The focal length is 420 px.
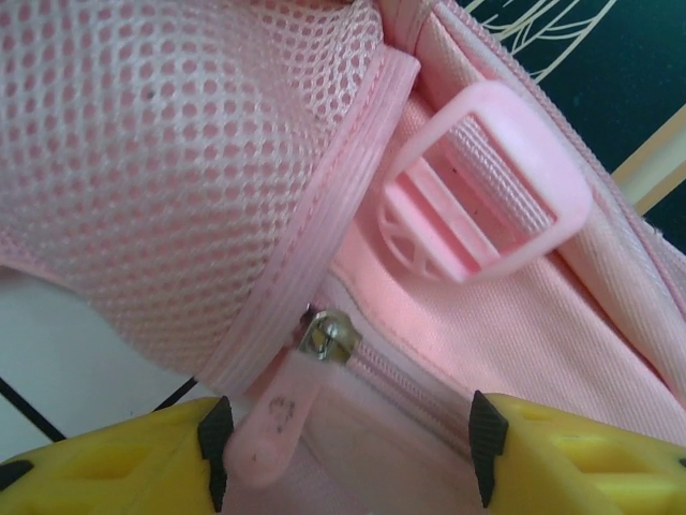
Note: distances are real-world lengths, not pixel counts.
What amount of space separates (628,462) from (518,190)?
4.9cm

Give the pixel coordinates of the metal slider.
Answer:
[324, 336]

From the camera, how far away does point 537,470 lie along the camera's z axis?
0.063 meters

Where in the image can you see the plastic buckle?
[488, 182]

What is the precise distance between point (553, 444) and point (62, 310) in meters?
0.191

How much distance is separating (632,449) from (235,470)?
0.243 ft

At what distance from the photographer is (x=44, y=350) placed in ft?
0.546

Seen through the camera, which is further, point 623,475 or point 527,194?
point 527,194

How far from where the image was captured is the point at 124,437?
71mm

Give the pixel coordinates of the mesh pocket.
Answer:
[162, 141]

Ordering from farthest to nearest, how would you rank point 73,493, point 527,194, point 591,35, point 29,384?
point 591,35
point 29,384
point 527,194
point 73,493

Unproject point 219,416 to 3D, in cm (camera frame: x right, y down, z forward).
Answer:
(-2.5, 3.1, 8.4)

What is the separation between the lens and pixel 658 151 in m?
0.334

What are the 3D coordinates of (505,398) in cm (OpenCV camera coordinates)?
(3.3, 2.7, 8.5)

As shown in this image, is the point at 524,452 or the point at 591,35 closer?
the point at 524,452

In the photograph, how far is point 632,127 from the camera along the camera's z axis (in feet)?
1.097

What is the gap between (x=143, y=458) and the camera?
0.222ft

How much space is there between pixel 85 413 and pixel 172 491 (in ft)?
0.399

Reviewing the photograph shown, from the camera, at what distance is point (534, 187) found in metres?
0.082

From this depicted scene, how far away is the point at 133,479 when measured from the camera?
0.060 m
